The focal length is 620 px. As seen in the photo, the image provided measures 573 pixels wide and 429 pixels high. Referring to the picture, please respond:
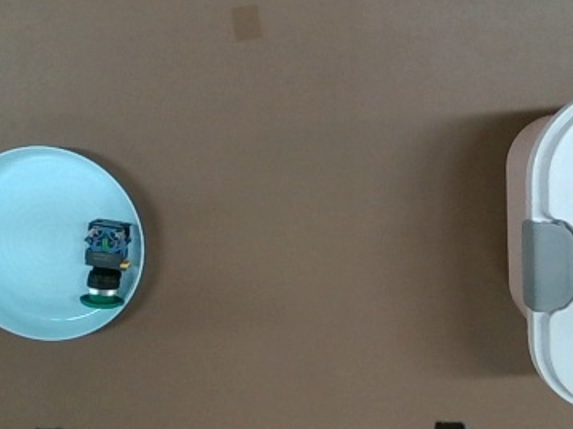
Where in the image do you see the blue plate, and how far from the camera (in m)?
(8, 252), 0.590 m

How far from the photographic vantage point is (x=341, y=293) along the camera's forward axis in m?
0.60

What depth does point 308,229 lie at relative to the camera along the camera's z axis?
58.6 centimetres

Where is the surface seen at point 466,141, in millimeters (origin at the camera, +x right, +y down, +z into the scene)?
(166, -67, 567)

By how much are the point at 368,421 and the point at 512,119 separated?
12.79 inches

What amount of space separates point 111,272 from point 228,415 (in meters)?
0.19

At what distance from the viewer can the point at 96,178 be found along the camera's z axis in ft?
1.88

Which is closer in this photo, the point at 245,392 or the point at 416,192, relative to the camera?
the point at 416,192

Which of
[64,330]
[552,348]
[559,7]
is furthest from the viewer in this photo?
[64,330]

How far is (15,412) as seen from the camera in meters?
0.63

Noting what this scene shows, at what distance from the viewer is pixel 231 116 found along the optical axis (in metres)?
0.57

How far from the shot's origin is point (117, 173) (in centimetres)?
57.9

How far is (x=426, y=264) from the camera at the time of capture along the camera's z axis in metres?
0.59

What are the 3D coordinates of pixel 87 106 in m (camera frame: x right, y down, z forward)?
(-0.182, -0.099, 0.567)

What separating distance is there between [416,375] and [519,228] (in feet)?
0.69

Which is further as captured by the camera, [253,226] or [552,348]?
[253,226]

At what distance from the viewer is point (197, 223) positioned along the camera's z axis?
1.925 feet

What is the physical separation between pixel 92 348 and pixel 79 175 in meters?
0.17
